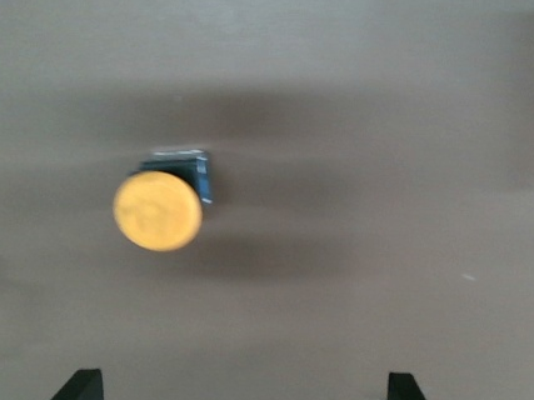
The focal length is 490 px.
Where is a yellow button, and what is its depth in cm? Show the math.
Pixel: (158, 208)
Endpoints: (114, 211), (200, 211)
Apparent span = 200 - 114 = 86 px
Real span ~ 4.0 cm
Distance from the camera = focal length * real span / apparent span = 490 * 4.0 / 86 = 22.8 cm
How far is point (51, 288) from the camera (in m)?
0.319
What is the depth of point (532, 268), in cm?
33.8
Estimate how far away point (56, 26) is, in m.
0.273
